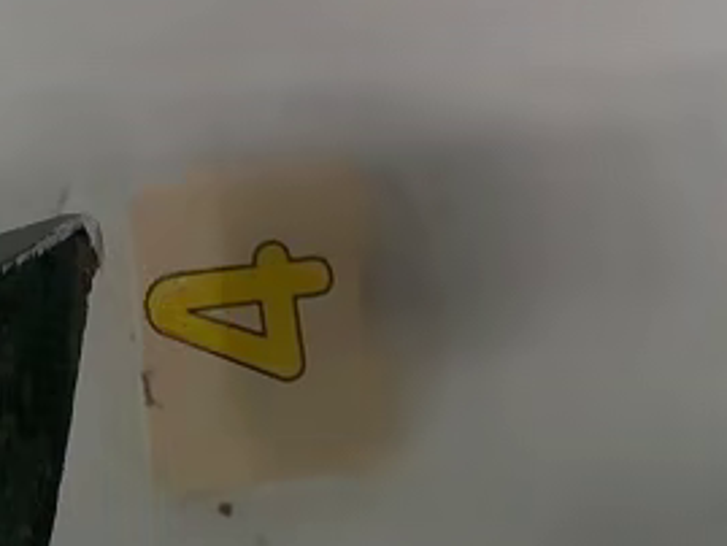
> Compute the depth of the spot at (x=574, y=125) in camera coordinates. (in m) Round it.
About 0.14 m.
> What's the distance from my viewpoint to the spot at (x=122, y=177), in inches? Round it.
About 5 in.
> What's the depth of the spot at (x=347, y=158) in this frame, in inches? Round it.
About 5 in.
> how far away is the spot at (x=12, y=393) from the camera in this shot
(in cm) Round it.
About 8 cm.
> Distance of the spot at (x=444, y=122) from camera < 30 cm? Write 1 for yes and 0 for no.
1
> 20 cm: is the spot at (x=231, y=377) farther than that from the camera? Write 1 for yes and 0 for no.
0
